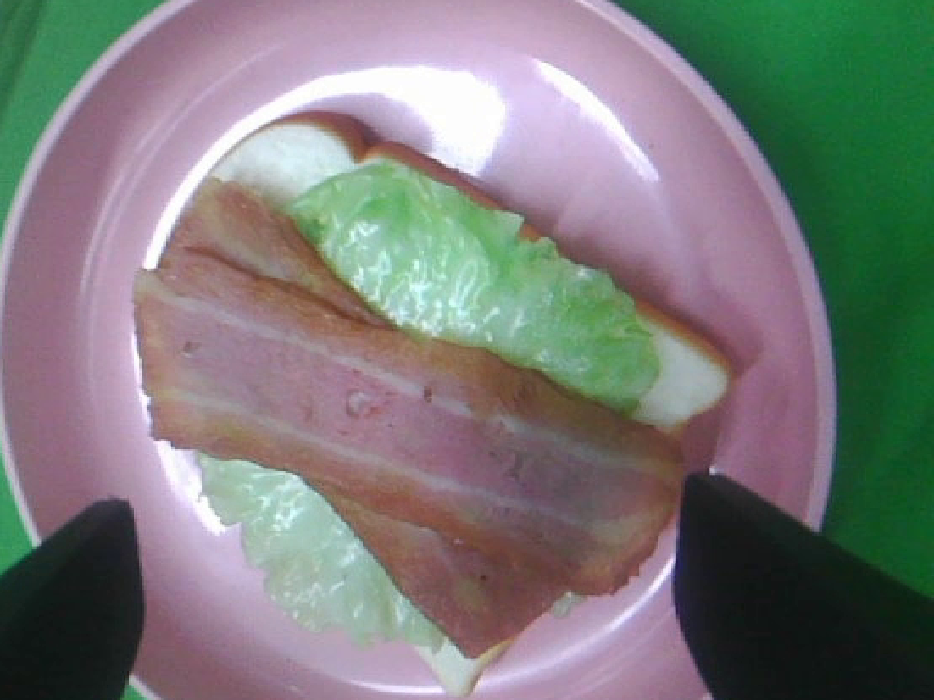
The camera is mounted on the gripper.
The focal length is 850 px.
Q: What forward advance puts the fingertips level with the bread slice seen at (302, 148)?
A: 3.9 in
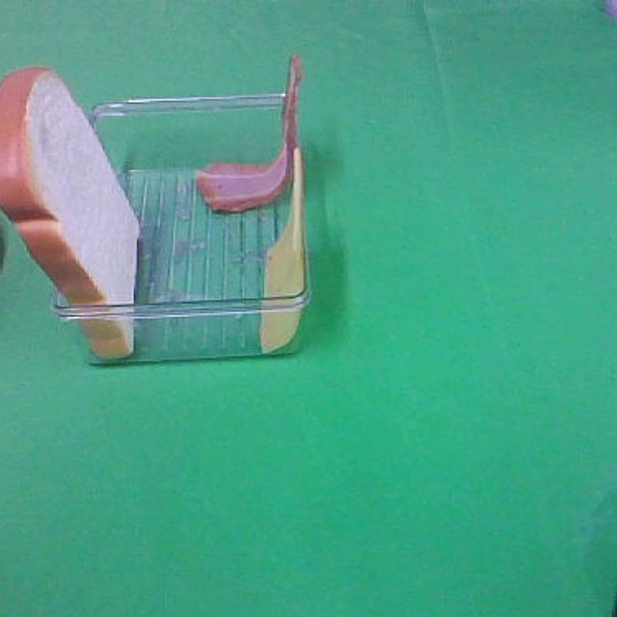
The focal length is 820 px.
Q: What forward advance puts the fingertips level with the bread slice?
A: 11.7 in
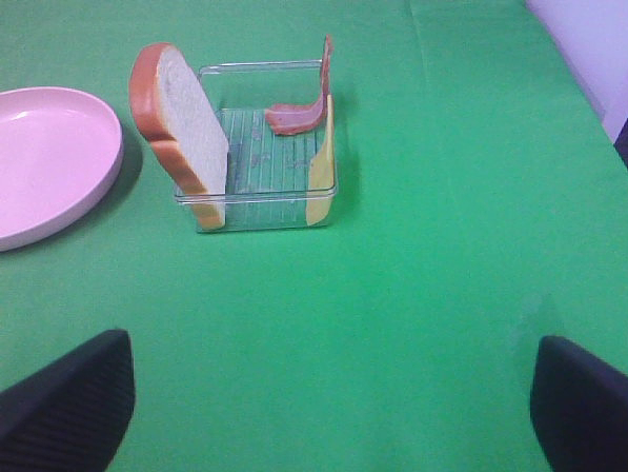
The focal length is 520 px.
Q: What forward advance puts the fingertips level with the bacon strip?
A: 17.6 in
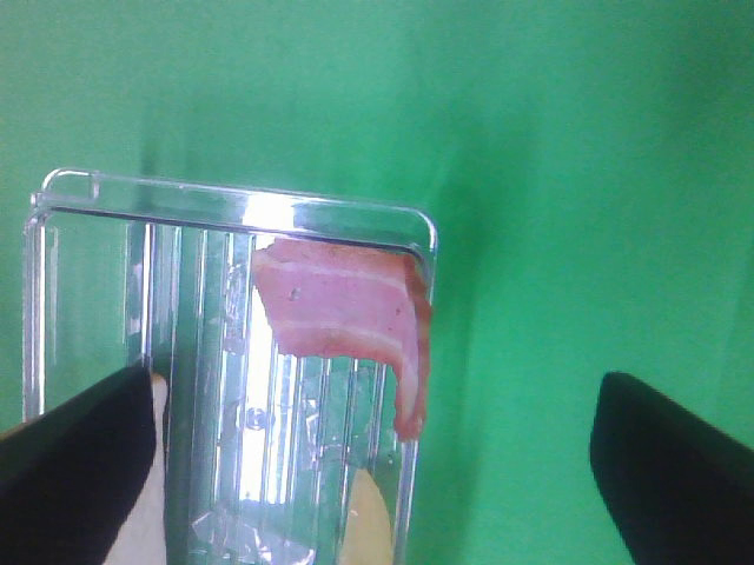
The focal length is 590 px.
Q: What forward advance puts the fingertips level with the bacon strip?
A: 3.8 in
